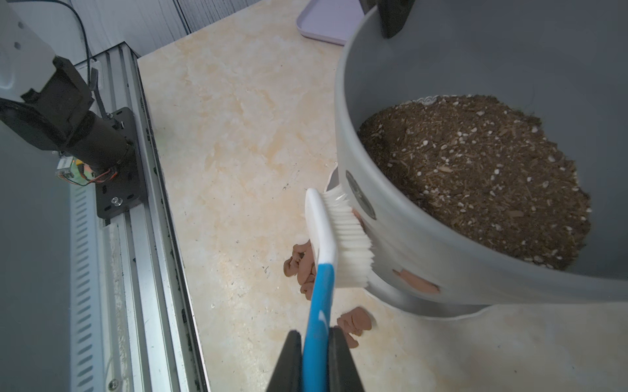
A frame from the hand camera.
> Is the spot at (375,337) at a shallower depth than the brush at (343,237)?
no
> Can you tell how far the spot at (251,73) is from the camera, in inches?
~16 inches
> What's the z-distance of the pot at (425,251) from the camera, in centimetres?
~9 centimetres
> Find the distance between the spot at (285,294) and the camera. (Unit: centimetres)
~25 centimetres
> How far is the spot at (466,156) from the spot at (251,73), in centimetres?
~38 centimetres
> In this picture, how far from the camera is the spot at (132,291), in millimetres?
~276 millimetres
